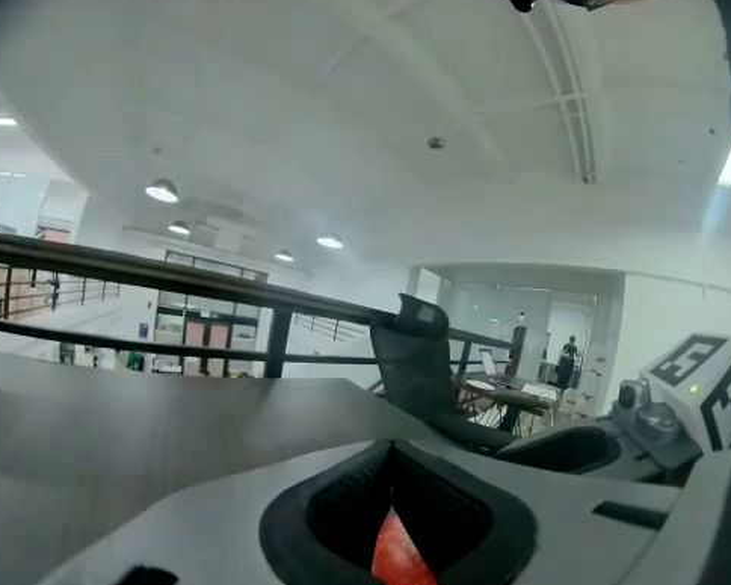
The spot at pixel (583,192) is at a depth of 89in.
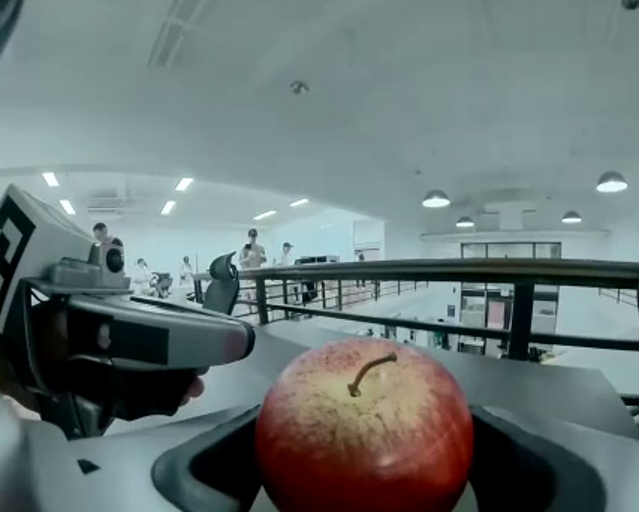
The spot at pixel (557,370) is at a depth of 12in.
